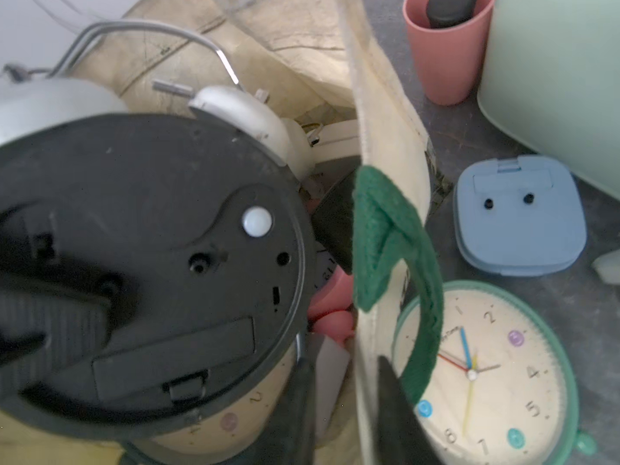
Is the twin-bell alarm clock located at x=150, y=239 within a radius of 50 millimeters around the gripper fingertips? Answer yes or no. No.
